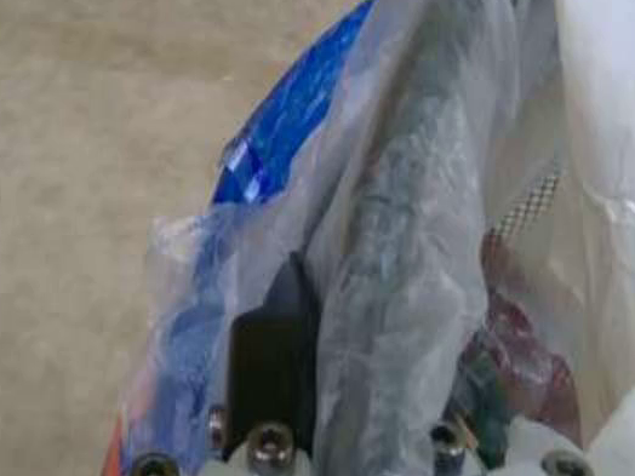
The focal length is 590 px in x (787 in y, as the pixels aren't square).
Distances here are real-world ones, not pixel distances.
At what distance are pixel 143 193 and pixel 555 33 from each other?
0.539m

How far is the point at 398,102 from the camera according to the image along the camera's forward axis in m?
0.125

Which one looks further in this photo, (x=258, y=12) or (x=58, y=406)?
(x=258, y=12)

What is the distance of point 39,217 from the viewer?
21.89 inches

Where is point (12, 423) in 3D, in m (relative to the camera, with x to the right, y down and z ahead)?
(-0.253, 0.115, 0.465)

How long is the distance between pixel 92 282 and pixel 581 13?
497mm

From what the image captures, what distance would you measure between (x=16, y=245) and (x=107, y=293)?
89 mm

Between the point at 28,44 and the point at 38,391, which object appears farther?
the point at 28,44

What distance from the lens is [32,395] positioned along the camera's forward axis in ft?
1.580

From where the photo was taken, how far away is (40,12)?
0.666 meters

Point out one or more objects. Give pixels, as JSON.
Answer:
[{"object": "clear bag", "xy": [408, 230]}]

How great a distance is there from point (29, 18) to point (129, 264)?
25.4cm

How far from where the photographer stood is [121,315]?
1.832 feet

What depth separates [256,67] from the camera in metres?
0.785

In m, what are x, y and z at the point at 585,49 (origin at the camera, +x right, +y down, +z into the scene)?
(0.064, -0.034, 0.153)

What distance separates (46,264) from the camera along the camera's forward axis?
539mm

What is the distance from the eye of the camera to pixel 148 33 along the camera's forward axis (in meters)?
0.726
